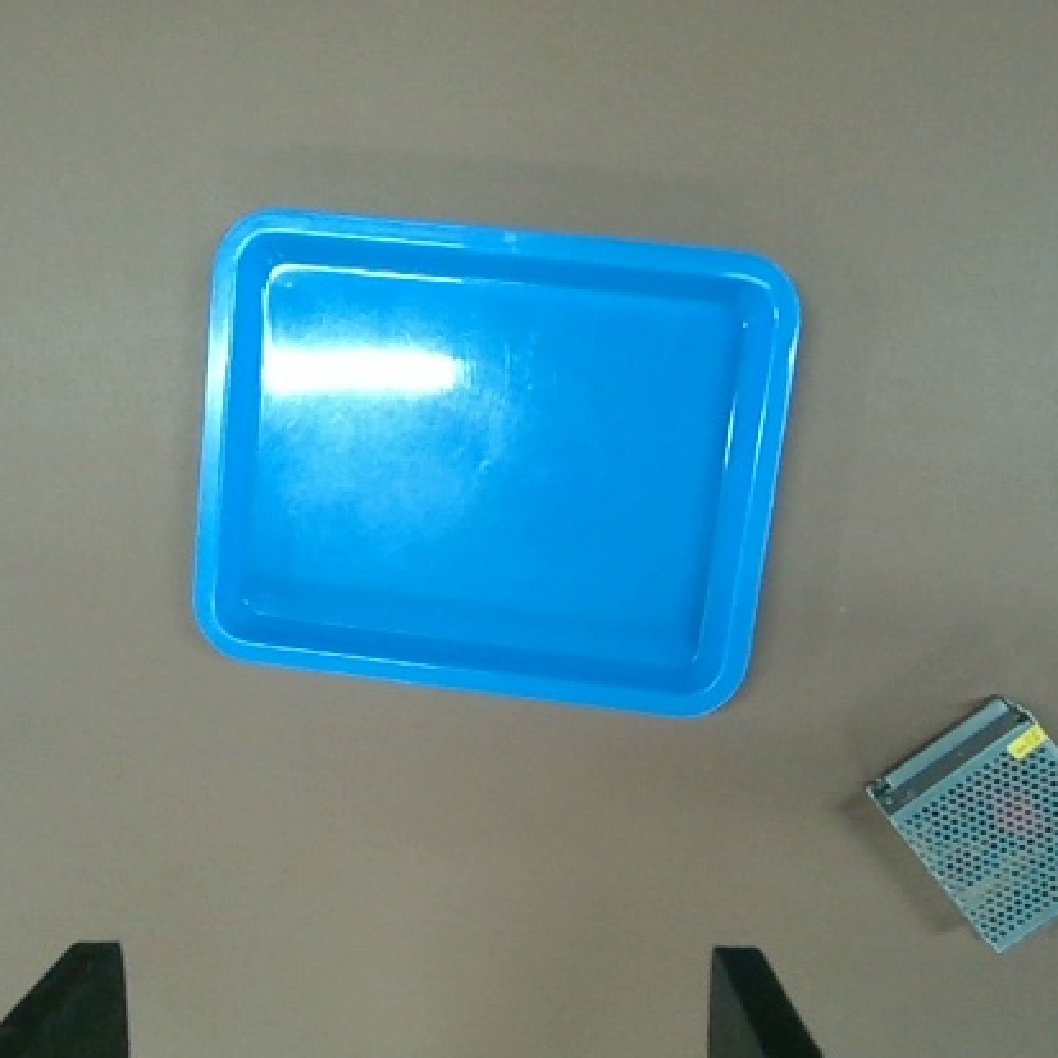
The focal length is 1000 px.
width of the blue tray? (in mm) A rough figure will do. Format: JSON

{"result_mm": 331}

